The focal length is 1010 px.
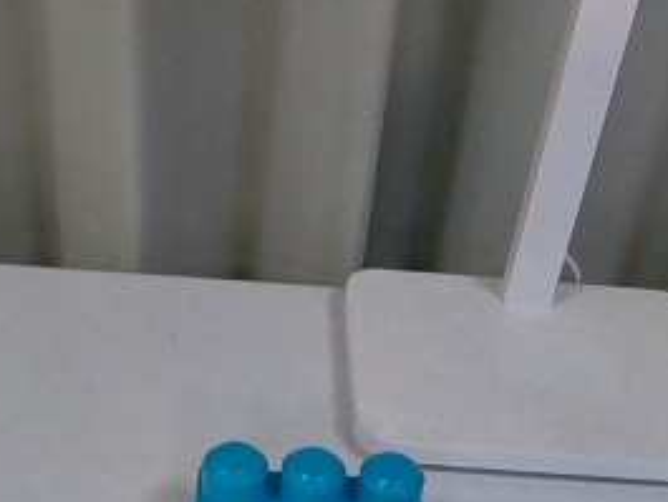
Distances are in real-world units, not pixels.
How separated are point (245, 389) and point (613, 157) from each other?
0.298 m

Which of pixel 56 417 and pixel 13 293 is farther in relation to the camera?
pixel 13 293

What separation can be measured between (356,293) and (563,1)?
210 mm

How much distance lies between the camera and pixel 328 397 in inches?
21.95

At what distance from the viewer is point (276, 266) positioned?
696 millimetres

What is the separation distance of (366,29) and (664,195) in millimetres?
253

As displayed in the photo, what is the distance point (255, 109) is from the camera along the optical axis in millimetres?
657

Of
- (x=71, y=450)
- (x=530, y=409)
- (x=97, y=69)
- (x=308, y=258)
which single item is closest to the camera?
(x=71, y=450)

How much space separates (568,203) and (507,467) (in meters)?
0.152

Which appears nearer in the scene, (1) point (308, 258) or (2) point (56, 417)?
(2) point (56, 417)

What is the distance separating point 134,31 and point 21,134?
119mm

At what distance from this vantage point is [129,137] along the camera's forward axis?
631 mm

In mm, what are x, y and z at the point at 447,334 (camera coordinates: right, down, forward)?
(65, 49, 598)

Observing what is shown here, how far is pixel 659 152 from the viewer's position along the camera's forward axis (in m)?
0.699

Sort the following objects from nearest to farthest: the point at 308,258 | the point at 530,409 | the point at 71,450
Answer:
the point at 71,450 → the point at 530,409 → the point at 308,258

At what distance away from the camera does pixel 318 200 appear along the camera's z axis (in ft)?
2.173

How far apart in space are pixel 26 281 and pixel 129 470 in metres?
0.205

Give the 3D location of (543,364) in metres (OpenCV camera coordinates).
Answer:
(0.118, 0.065, 0.581)

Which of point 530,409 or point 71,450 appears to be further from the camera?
point 530,409

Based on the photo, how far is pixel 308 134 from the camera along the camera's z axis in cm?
64.5

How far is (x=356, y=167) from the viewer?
25.36 inches

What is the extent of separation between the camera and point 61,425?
50.6cm

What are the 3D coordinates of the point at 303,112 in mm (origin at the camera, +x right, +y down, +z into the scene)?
(-20, -86, 639)
